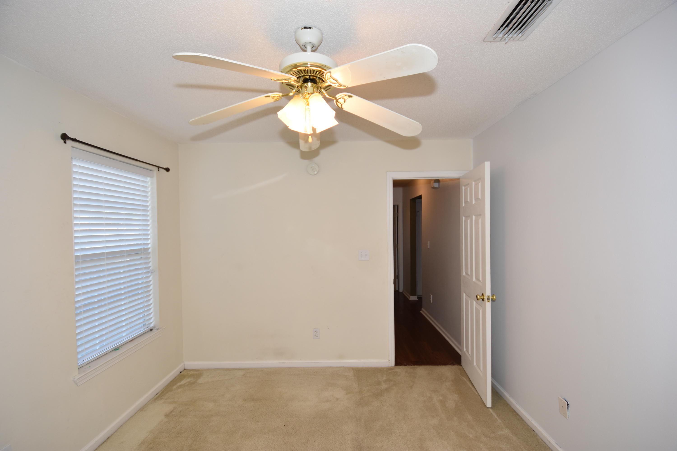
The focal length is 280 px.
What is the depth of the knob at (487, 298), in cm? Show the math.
Edges: (476, 296), (496, 298)
True span ≈ 17.4 cm
Span in pixels = √((496 − 476)² + (298 − 296)²) = 20 px
Depth = focal length × true span ÷ span in pixels = 280 × 17.4 ÷ 20 = 243.6 cm
